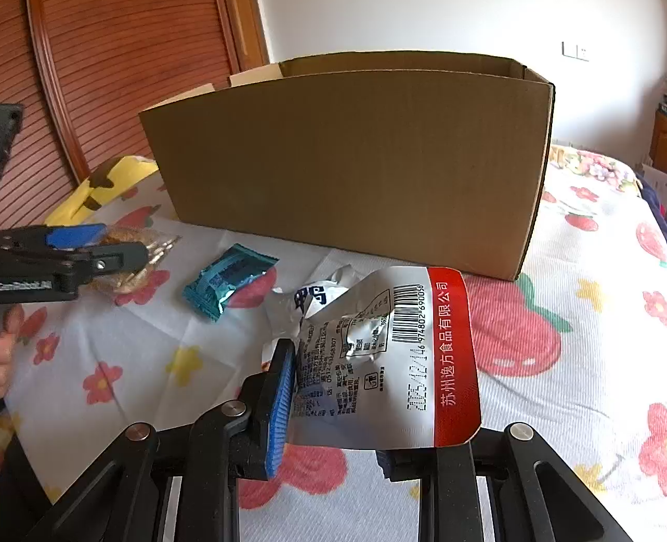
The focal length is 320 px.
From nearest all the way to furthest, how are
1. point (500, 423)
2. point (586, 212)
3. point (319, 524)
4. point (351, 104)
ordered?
point (319, 524)
point (500, 423)
point (351, 104)
point (586, 212)

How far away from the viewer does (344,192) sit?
19.1 centimetres

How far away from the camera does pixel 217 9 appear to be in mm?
802

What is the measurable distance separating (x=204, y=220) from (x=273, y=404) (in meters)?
0.238

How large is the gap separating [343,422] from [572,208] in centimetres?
28.6

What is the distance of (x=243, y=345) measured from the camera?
0.172 metres

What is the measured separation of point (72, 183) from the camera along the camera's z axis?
607 mm

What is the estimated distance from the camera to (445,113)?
0.436 ft

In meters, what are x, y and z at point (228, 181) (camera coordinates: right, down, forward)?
(-0.079, -0.068, 0.227)

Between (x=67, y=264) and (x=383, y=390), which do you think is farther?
(x=67, y=264)

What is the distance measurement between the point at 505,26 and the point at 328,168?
1.831 metres

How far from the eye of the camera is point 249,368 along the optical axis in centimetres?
15.9

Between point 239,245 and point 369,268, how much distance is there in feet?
0.328

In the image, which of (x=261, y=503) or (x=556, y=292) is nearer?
(x=261, y=503)

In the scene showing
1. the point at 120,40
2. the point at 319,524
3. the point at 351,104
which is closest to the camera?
the point at 319,524

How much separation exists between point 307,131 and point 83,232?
0.202 m

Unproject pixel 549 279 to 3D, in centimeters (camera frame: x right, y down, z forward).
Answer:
(14.2, 0.6, 17.6)

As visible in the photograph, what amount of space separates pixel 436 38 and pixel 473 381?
1.942 metres

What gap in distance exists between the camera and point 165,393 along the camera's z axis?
0.149m

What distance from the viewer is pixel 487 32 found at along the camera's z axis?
4.026 ft

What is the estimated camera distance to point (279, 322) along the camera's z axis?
180mm

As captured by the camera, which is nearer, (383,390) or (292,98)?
(383,390)

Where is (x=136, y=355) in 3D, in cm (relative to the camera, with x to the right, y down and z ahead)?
(-12.6, 5.4, 17.2)
